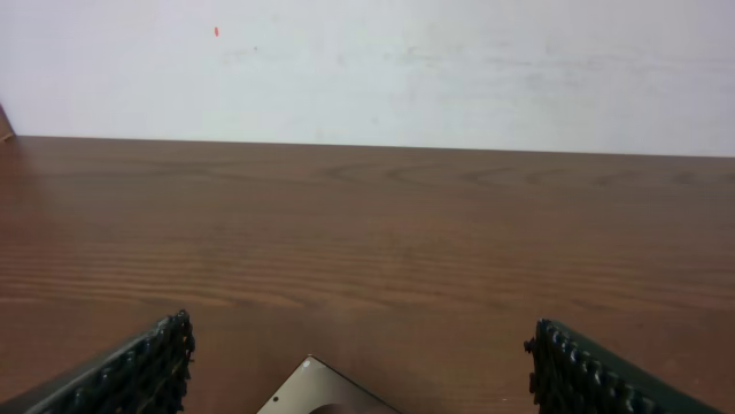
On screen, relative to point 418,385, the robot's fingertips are higher.
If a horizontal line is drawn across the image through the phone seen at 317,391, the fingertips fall above it.
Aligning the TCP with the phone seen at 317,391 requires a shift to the left.
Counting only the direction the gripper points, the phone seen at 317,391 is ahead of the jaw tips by 0.096 metres.
